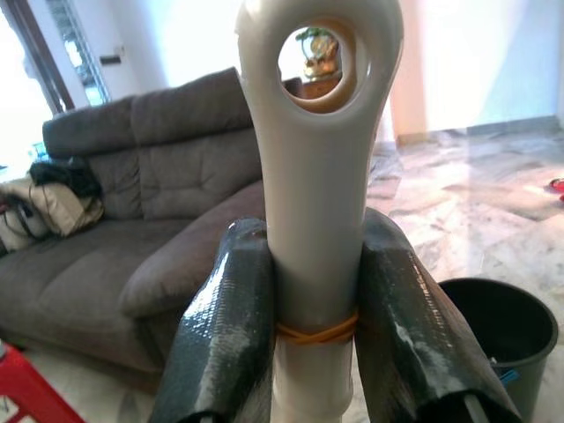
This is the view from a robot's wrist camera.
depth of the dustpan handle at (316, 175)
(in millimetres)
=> Approximately 64 millimetres.
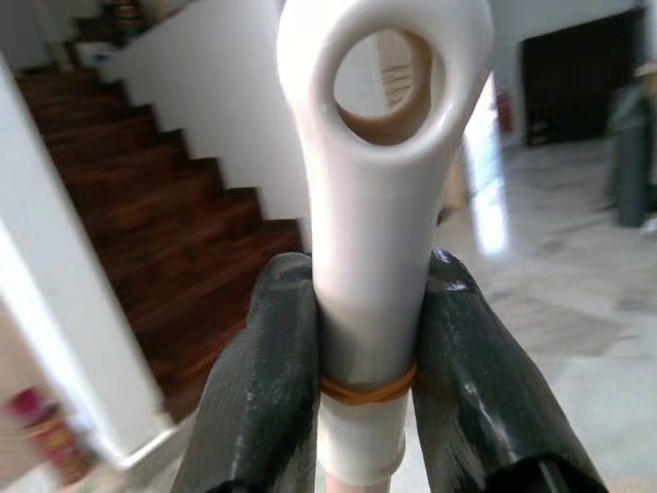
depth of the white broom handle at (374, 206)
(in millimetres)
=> Approximately 64 millimetres.
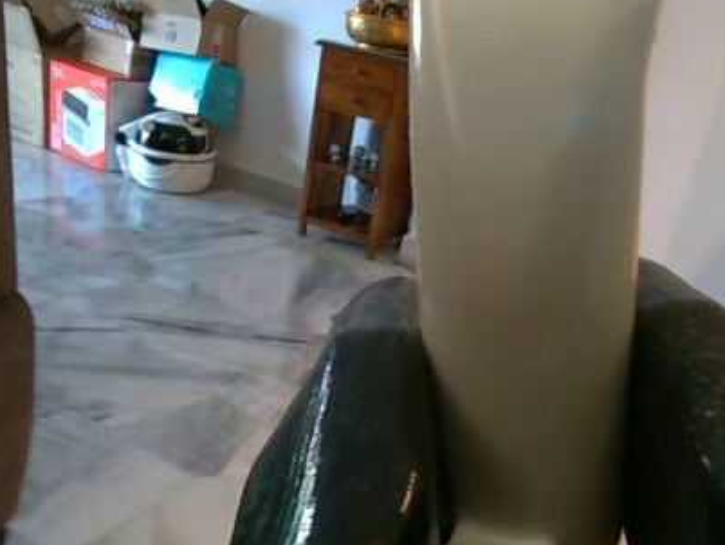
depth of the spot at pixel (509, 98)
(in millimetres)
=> Approximately 62 millimetres.
